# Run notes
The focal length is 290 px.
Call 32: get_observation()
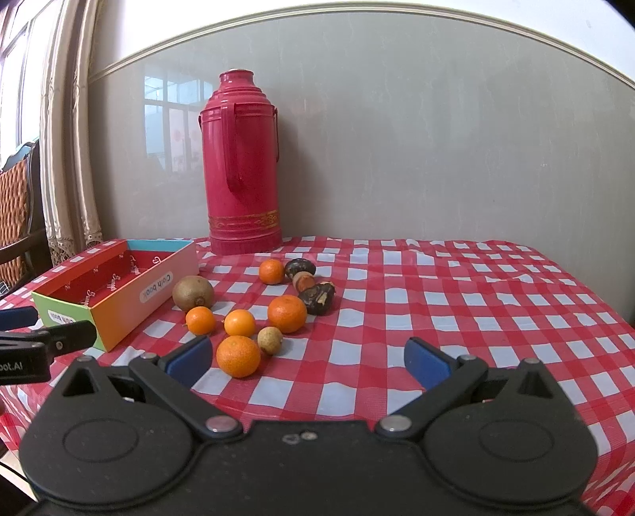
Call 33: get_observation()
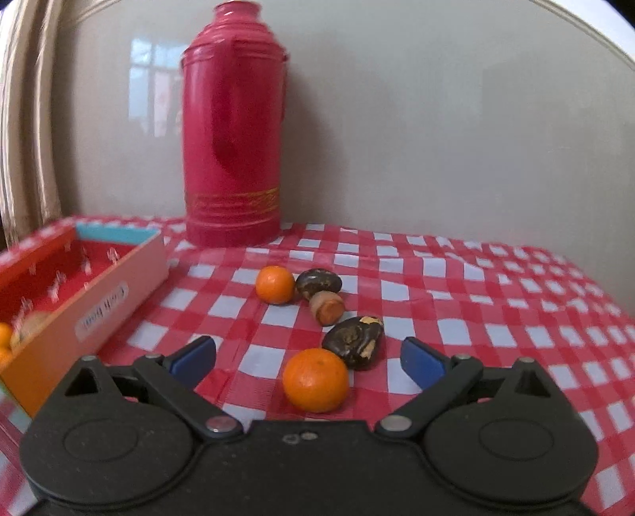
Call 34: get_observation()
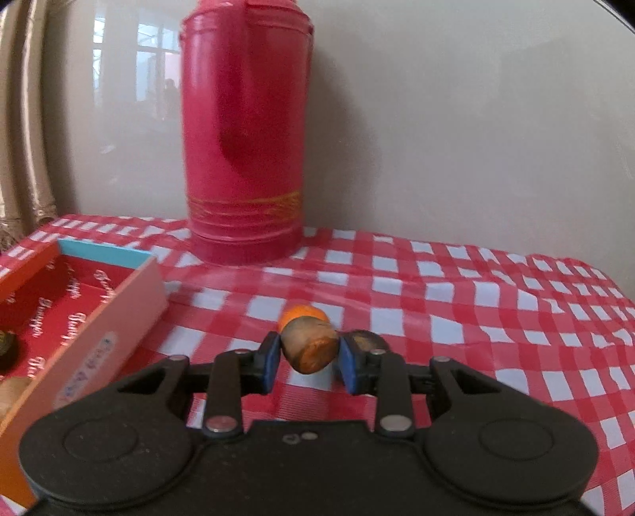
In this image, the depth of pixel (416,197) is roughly 414 millimetres.
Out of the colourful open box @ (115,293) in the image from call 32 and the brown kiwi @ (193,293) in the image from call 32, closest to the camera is the colourful open box.
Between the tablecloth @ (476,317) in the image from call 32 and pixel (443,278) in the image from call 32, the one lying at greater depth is pixel (443,278) in the image from call 32.
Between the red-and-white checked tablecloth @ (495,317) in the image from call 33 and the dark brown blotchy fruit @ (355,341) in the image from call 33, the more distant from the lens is the red-and-white checked tablecloth.
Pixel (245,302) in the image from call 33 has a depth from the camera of 298 millimetres.
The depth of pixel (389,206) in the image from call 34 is 429 millimetres.
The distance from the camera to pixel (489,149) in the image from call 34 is 354 millimetres.
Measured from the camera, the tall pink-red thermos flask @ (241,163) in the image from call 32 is 495 millimetres away.
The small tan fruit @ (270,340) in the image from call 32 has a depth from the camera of 279 millimetres.
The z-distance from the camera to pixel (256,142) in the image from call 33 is 359 millimetres.
